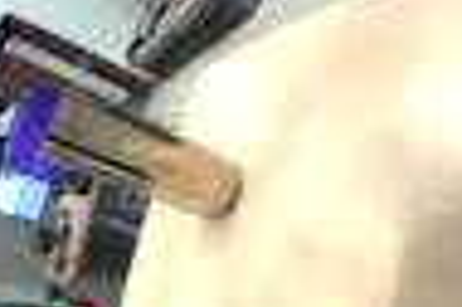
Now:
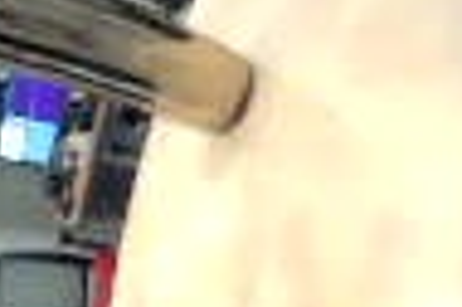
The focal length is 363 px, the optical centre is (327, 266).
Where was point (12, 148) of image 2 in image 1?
[6, 202]
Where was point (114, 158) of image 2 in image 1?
[105, 221]
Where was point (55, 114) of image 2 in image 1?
[49, 175]
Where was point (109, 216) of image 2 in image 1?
[100, 276]
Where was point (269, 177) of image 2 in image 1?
[252, 258]
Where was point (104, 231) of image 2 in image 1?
[96, 290]
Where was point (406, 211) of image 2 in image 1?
[336, 284]
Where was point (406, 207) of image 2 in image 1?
[336, 281]
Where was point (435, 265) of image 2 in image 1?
out of view
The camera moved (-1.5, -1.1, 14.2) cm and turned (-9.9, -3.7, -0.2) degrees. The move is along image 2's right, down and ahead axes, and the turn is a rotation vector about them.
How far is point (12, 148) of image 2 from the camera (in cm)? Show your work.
Same point in image 1: (6, 202)
Lens distortion: too large to triangulate
Estimated depth ≈ 153.2 cm
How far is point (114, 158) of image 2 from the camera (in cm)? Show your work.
Same point in image 1: (105, 221)
Lens distortion: too large to triangulate
Estimated depth ≈ 220.4 cm
